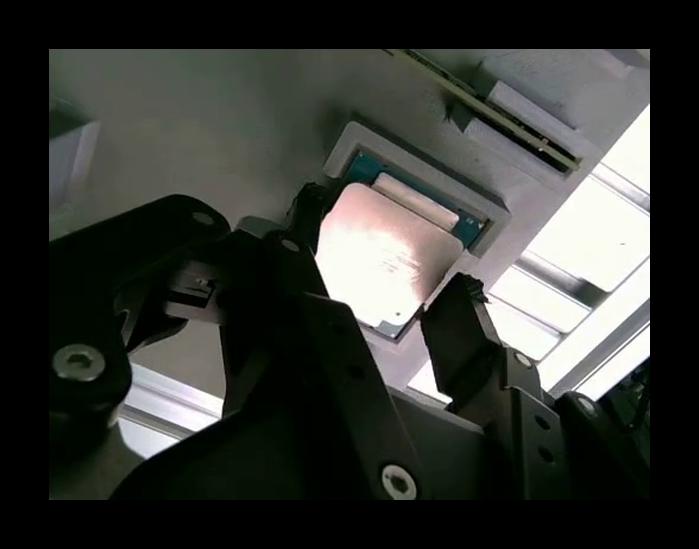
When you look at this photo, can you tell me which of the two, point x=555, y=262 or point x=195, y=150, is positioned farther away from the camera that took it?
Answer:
Point x=555, y=262 is deeper.
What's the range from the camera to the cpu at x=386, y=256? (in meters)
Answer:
0.146 meters or so.
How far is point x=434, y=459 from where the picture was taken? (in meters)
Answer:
0.076 meters.
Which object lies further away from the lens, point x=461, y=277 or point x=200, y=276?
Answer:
Farther: point x=461, y=277
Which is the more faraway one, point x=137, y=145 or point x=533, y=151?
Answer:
My answer is point x=137, y=145.
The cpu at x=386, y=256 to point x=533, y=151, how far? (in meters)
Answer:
Close to 0.050 meters.
